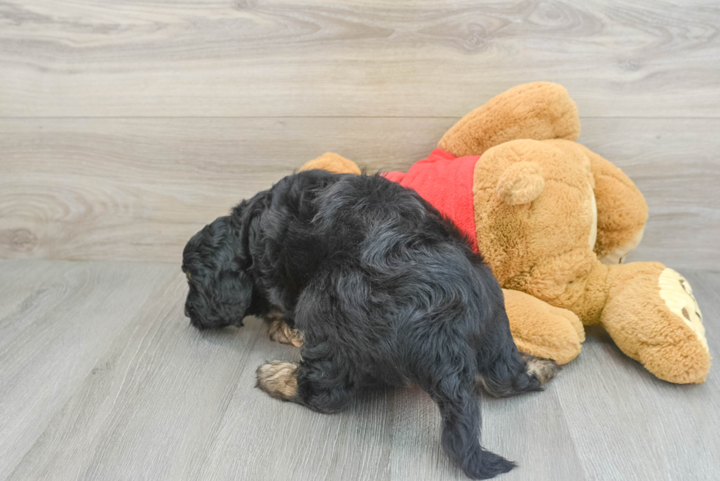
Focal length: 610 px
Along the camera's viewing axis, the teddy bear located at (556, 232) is 56.9 centimetres out.
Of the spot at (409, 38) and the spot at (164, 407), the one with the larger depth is the spot at (409, 38).
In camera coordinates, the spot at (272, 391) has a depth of 56.5 centimetres.
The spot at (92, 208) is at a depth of 77.6 centimetres.
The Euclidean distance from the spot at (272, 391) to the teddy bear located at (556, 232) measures 30.3 centimetres.
